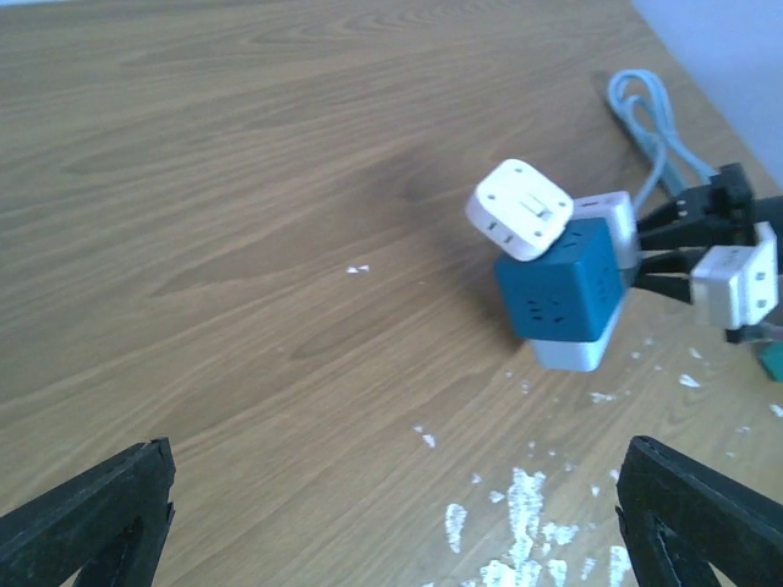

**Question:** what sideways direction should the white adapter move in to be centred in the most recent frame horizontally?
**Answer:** left

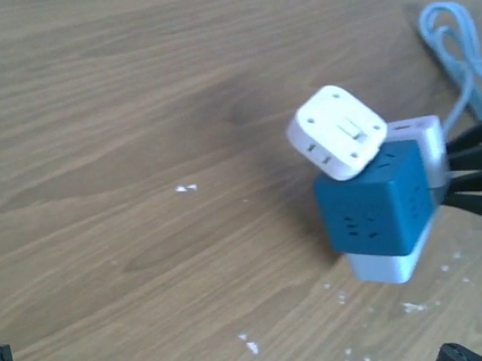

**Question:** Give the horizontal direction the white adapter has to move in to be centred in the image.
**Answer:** left

